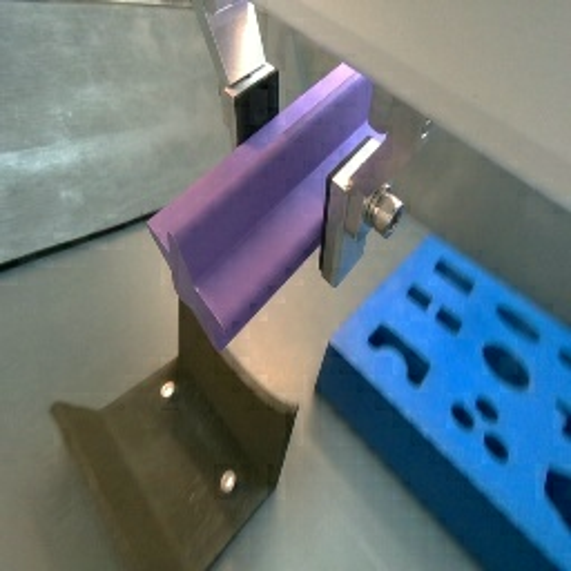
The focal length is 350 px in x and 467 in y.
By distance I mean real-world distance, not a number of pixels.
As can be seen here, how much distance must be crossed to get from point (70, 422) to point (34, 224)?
0.665 feet

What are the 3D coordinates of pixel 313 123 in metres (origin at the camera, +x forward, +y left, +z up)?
(0.139, -0.014, 0.048)

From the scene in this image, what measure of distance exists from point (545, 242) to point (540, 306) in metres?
0.066

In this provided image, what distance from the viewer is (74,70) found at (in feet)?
1.286

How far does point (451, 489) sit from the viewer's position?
0.821ft

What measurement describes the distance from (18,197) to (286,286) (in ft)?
0.926

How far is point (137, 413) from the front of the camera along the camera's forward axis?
0.872 ft

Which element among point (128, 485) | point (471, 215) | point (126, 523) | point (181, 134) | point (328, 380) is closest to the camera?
point (126, 523)

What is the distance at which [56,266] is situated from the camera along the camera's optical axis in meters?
0.351

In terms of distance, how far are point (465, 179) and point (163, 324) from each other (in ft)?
1.473

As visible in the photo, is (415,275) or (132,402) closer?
(132,402)

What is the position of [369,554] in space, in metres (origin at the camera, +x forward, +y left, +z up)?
(0.244, -0.064, -0.143)

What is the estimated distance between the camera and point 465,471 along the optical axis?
0.240m

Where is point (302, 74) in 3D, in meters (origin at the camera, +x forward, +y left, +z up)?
(0.643, -0.043, 0.293)

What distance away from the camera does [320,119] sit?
14.1 centimetres

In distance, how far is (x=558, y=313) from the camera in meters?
0.459

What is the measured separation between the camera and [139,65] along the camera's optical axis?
442mm

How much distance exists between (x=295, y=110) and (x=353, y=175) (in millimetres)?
47

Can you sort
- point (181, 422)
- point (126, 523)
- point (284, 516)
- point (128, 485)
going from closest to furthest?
point (126, 523)
point (128, 485)
point (284, 516)
point (181, 422)

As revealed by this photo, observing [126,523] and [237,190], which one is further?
[126,523]

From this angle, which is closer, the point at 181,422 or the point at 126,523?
the point at 126,523

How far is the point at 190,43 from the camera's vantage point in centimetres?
49.7

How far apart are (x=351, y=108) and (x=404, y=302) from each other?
226mm
